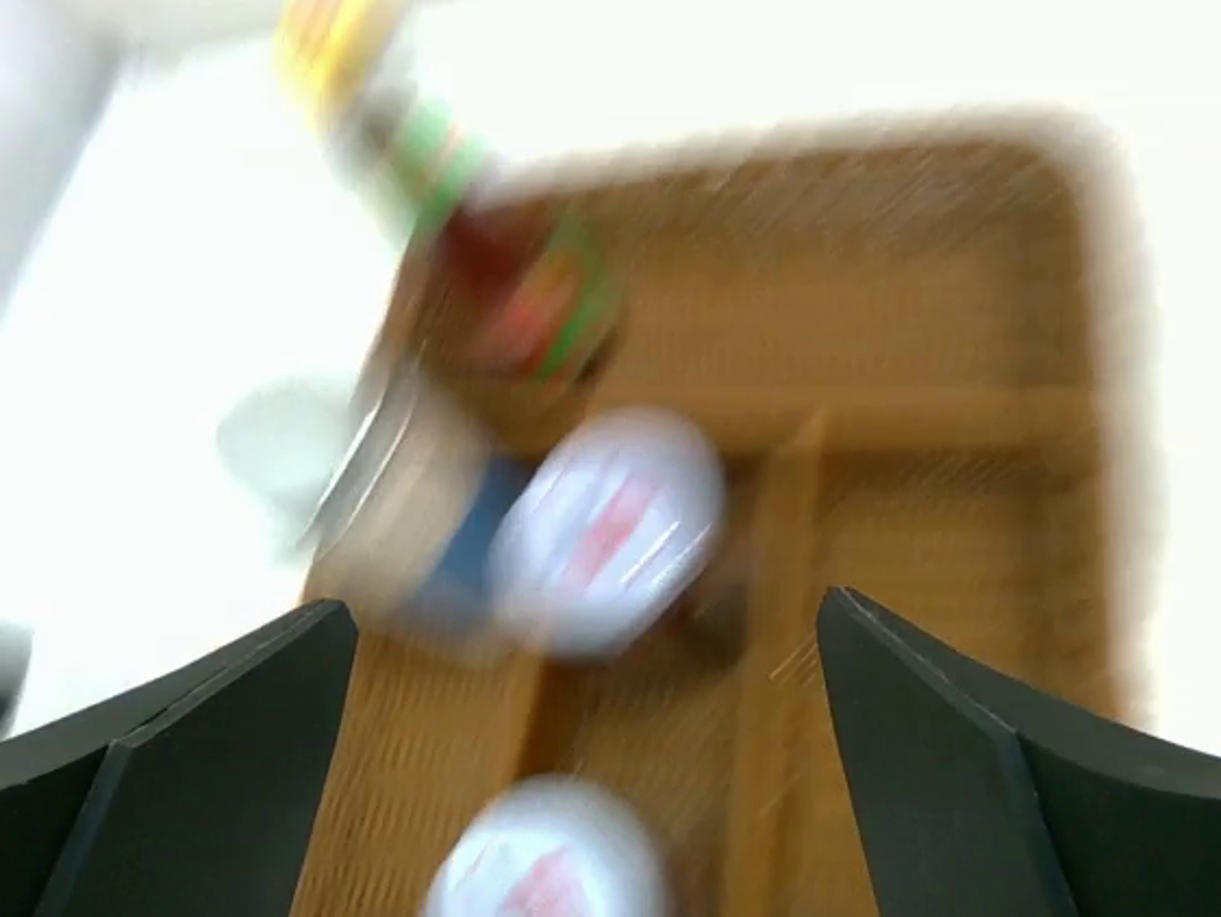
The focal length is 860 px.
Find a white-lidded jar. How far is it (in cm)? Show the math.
Location: (548, 907)
Edge pixels: (429, 896), (668, 896)
Size in the image = 668 − 429 = 239 px
Physical size ≈ 6.6 cm
Depth = focal length × physical size ÷ size in the image = 860 × 6.6 ÷ 239 = 23.7 cm
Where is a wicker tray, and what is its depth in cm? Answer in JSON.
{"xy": [861, 311], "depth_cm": 36.2}
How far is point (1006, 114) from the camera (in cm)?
38.3
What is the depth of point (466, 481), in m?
0.285
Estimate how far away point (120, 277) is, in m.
0.578
